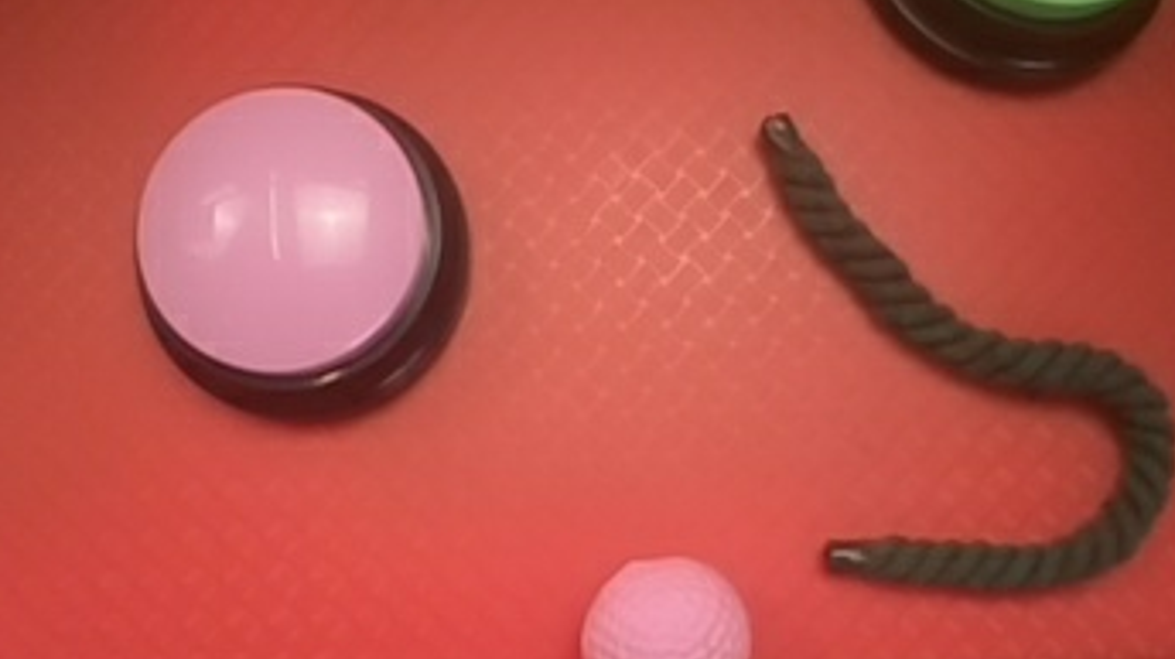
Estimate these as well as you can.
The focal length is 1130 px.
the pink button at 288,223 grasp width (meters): 0.075
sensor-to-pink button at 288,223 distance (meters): 0.278
